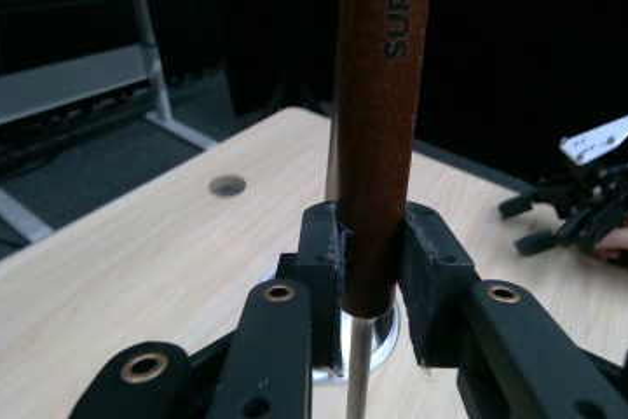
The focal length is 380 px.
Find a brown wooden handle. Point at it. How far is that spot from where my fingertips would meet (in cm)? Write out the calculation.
Where the fingertips would meet: at (367, 234), depth ~ 11.4 cm
Brown wooden handle: at (382, 23), depth ~ 7.4 cm
Ahead = object depth - fingertip depth = 7.4 - 11.4 = -4.0 cm
Right of the fingertips ~ 0.0 cm
Down from the fingertips ~ -4.4 cm
Total distance = sqrt(ahead**2 + right**2 + down**2) = sqrt((-4.0)**2 + 0.0**2 + (-4.4)**2) = 5.9 cm
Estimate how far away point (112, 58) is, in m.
1.559
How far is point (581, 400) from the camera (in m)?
0.049
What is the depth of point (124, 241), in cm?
41.8
